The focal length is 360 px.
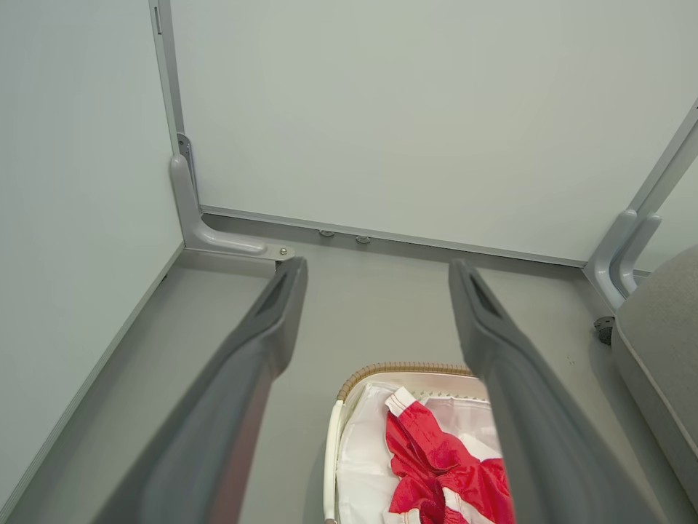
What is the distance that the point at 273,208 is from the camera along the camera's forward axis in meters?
0.793

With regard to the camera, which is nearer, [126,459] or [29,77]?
[29,77]

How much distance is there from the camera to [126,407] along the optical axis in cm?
53.3

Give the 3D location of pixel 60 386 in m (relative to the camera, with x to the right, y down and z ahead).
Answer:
(-0.335, 0.145, 0.420)

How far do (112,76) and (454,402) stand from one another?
0.603 m

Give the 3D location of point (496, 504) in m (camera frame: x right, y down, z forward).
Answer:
(0.164, 0.269, 0.385)

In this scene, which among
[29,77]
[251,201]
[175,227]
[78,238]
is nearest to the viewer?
[29,77]

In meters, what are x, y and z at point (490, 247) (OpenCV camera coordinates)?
(0.338, -0.036, 0.831)

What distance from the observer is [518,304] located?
2.644 feet

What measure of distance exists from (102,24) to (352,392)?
0.509m

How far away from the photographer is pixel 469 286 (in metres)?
0.092

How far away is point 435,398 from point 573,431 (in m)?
0.469

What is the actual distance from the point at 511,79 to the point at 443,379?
0.524 metres

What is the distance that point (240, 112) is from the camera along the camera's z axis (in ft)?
2.169

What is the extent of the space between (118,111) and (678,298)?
84.1 centimetres

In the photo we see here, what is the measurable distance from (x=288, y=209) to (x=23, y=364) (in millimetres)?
521

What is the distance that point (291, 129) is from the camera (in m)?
0.678

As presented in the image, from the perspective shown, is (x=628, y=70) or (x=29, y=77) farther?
(x=628, y=70)

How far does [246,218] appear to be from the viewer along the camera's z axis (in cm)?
80.7

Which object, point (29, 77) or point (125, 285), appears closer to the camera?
point (29, 77)

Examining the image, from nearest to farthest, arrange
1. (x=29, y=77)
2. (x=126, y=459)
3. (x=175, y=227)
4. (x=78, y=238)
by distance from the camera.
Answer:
(x=29, y=77)
(x=78, y=238)
(x=126, y=459)
(x=175, y=227)

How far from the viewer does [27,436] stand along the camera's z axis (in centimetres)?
37.7

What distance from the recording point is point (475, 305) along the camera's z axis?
8.6 cm
